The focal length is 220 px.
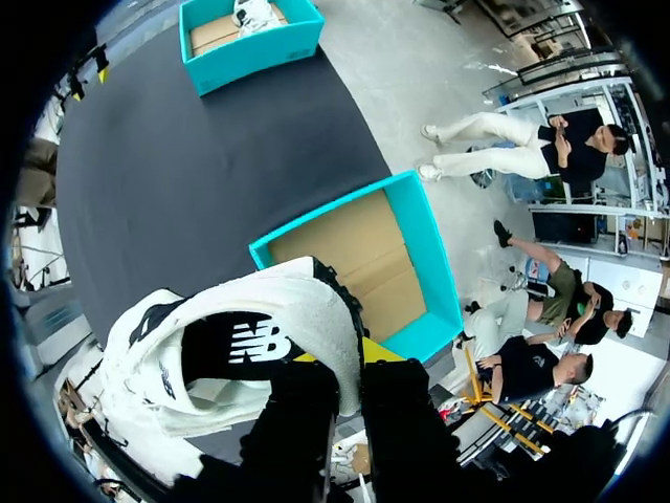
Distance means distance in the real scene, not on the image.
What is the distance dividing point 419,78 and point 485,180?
1005 millimetres

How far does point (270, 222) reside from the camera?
0.417 meters

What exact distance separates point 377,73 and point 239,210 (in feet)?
4.984

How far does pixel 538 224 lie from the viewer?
1917 mm

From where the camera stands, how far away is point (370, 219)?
476mm

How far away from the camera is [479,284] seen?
1708 millimetres

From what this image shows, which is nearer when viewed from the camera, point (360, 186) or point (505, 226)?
point (360, 186)

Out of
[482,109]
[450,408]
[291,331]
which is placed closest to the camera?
[291,331]

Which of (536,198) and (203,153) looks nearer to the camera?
(203,153)

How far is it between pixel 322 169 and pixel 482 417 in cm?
318.7

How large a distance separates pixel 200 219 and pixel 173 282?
0.155 metres

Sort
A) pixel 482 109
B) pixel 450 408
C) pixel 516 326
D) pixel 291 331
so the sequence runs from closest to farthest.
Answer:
pixel 291 331 < pixel 516 326 < pixel 450 408 < pixel 482 109

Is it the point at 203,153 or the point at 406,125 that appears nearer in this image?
the point at 203,153

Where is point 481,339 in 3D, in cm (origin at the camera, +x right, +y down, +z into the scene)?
(82.9, 52.0, 116.6)

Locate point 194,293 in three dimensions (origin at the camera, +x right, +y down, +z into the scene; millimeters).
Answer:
(-340, 78, 382)

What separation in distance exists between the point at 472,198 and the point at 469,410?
6.223ft

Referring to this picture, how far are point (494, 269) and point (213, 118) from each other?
87.32 inches

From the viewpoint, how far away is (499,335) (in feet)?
3.863

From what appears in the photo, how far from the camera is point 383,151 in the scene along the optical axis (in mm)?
1273

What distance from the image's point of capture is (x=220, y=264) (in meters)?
0.395

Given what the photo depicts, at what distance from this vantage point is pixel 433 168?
4.282ft

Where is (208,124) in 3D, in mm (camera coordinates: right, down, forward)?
(-312, -292, 339)

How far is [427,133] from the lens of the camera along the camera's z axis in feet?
4.269
